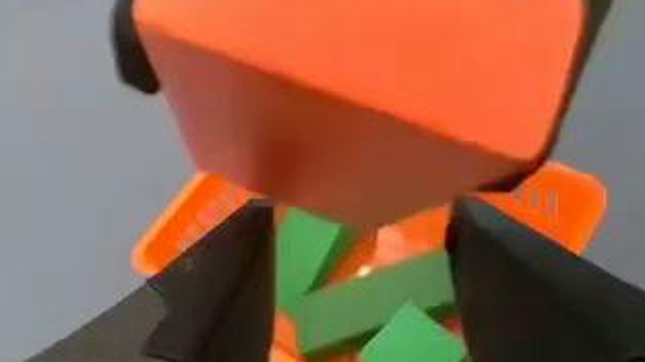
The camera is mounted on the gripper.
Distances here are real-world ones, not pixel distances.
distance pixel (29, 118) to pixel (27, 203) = 0.07 metres
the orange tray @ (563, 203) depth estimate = 0.25 metres
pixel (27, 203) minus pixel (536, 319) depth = 0.31 metres
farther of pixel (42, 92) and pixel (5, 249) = pixel (42, 92)
